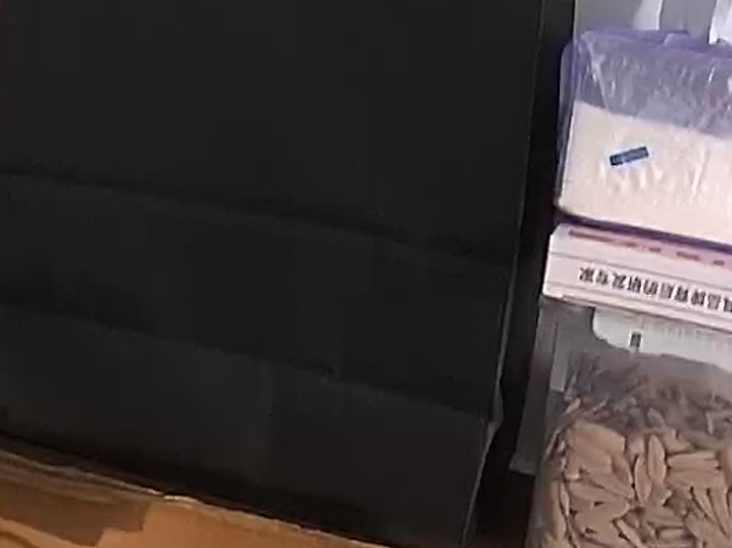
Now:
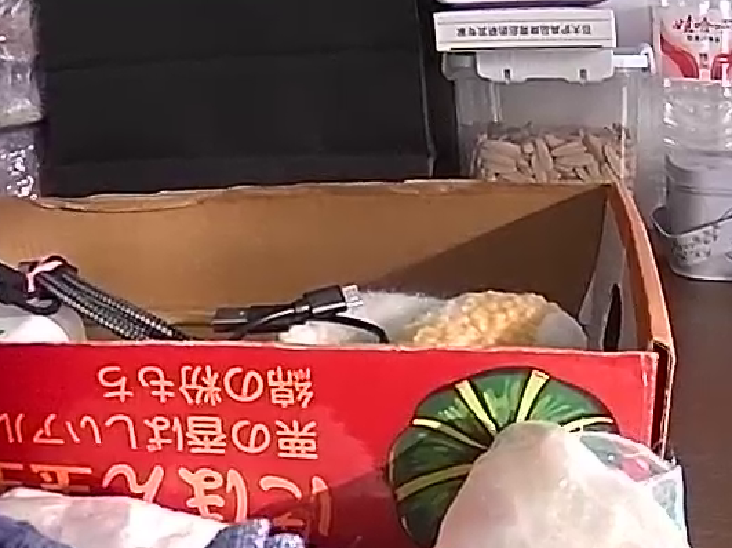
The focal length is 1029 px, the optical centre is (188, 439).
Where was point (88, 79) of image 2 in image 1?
[41, 193]
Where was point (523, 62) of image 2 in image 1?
[664, 332]
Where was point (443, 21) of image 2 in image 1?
[563, 249]
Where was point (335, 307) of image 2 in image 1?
out of view
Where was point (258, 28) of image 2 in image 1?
[285, 177]
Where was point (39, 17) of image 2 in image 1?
out of view
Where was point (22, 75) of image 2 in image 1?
out of view
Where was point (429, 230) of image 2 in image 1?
out of view
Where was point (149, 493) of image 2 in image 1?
out of view
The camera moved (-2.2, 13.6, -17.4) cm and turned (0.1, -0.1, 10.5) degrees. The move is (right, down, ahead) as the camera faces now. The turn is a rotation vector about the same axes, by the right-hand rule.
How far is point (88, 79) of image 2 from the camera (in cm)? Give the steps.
Match in image 1: (41, 193)
Lens distortion: too large to triangulate
Depth by eye ≈ 63.8 cm
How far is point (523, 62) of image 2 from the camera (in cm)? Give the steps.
Match in image 1: (664, 332)
Lens distortion: too large to triangulate
Depth by eye ≈ 50.4 cm
